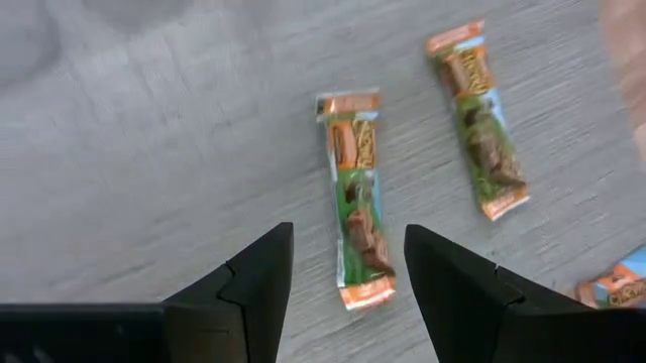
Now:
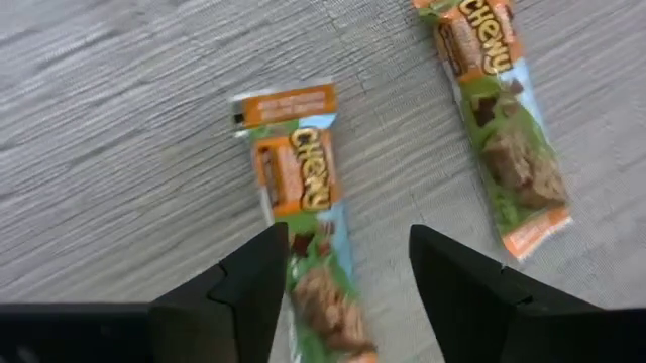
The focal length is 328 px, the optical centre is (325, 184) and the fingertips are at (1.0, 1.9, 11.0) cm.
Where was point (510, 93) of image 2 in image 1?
[485, 107]
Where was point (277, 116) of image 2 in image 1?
[343, 109]
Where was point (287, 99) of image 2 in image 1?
[349, 100]
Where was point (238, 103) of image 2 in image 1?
[321, 100]
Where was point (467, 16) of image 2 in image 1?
[460, 60]
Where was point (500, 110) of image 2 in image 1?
[479, 117]
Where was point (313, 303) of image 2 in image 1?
[358, 230]
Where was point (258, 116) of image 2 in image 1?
[332, 109]
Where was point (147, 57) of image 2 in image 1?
[266, 68]
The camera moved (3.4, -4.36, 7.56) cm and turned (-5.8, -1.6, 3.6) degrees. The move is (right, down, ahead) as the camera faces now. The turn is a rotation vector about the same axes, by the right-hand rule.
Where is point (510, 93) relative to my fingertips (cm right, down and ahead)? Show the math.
Match in image 1: (485, 107)
Lens distortion: small
With the camera's turn undone = (485, 107) rotated by (5.8, 1.6, -3.6) degrees = (495, 59)
Shift in y = 59 - 93 = -34 px
Pixels from centre = 59 - 184 = -125 px
Depth = (focal length × move down - pixels from centre × move ahead) / shift = (328 × (-4.36) - (-125) × 7.56) / (-34) = (-1430.08 - (-945)) / (-34) = -485.08 / (-34) = 14.3 cm
Right of the camera = (x - centre x) × depth / focal length = (510 - 325) × 14.3 / 328 = 8.1 cm
Down from the camera = (y - centre y) × depth / focal length = (93 - 184) × 14.3 / 328 = -4.0 cm
From the fingertips = (right, down, depth) - fingertips = (8.1, -4.0, 14.3) - (1.0, 1.9, 11.0) = (7.1, -5.9, 3.3) cm
Between the fingers? no
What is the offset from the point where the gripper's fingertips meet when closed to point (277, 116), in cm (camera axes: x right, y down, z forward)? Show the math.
Match in image 1: (343, 109)
Lens distortion: small
With the camera's turn undone = (343, 109) rotated by (5.8, 1.6, -3.6) degrees = (347, 72)
Shift in x = 347 - 277 = 70 px
Pixels from centre = 347 - 325 = 22 px
Depth = (focal length × move right - pixels from centre × move ahead) / shift = (328 × 3.4 - 22 × 7.56) / 70 = (1115.2 - 166.32) / 70 = 948.88 / 70 = 13.6 cm
Right of the camera = (x - centre x) × depth / focal length = (277 - 325) × 13.6 / 328 = -2.0 cm
Down from the camera = (y - centre y) × depth / focal length = (116 - 184) × 13.6 / 328 = -2.8 cm
From the fingertips = (right, down, depth) - fingertips = (-2.0, -2.8, 13.6) - (1.0, 1.9, 11.0) = (-3.0, -4.7, 2.6) cm
Between the fingers? no
